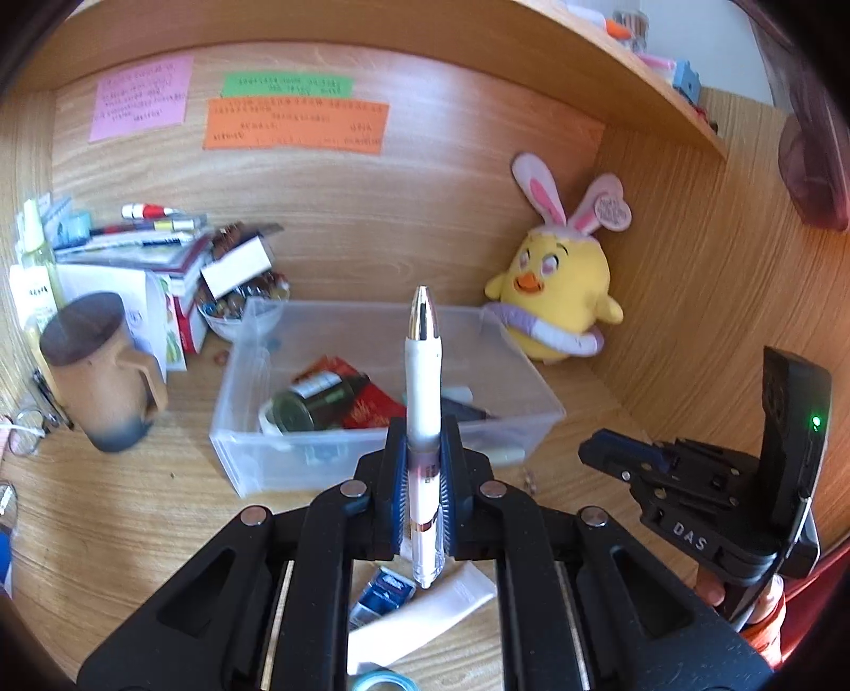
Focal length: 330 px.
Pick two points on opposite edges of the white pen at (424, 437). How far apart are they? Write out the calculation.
Physical size: about 1.1 cm
Opposite edges: (407, 437), (439, 437)
Size in pixels = 439 - 407 = 32 px
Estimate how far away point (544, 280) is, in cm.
36.6
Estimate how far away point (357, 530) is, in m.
0.065
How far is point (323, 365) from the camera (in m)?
0.291
